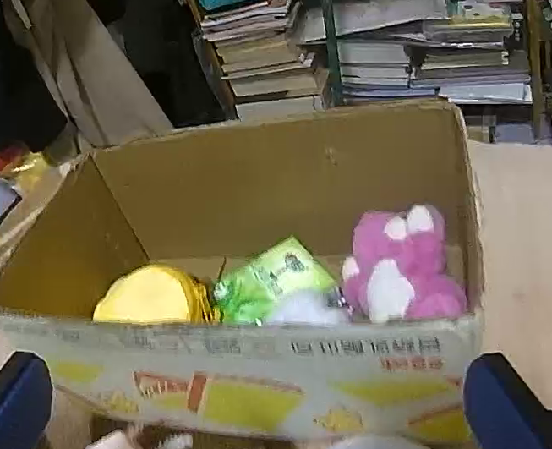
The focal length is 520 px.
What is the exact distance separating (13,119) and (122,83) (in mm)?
253

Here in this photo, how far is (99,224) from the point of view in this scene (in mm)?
346

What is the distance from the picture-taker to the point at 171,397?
0.833ft

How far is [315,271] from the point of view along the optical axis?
308 mm

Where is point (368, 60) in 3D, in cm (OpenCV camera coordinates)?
(19.0, -33.1, 101.0)

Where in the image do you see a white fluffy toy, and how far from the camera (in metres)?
[303,309], 0.268 metres

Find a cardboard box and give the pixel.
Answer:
[262, 386]

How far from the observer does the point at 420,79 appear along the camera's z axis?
101.4 centimetres

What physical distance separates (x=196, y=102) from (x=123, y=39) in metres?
0.236

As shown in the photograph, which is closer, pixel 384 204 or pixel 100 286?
pixel 384 204

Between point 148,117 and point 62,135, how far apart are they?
204mm

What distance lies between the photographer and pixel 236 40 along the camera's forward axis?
1023 millimetres

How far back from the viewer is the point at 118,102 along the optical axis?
1111 mm

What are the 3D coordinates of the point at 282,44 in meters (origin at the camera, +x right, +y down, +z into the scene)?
(0.015, -0.363, 1.011)

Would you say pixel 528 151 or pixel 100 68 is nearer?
pixel 528 151

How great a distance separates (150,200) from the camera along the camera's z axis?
0.356m

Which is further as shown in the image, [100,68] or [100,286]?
[100,68]

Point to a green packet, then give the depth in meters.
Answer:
(274, 280), 0.310 meters

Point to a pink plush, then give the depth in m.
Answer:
(395, 262), 0.275 m

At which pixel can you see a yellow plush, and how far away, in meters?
[146, 298], 0.301 meters

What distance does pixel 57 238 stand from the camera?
30.5 centimetres
